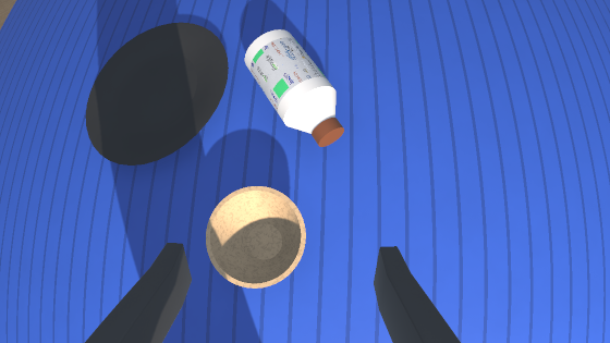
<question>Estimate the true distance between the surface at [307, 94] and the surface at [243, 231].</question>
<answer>149 millimetres</answer>
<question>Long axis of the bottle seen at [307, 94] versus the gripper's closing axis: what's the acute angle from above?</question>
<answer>59°</answer>
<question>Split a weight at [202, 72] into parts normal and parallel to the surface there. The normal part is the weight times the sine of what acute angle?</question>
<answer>70°</answer>
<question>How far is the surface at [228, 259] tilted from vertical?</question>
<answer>27°</answer>
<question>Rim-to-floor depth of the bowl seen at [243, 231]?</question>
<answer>43 millimetres</answer>
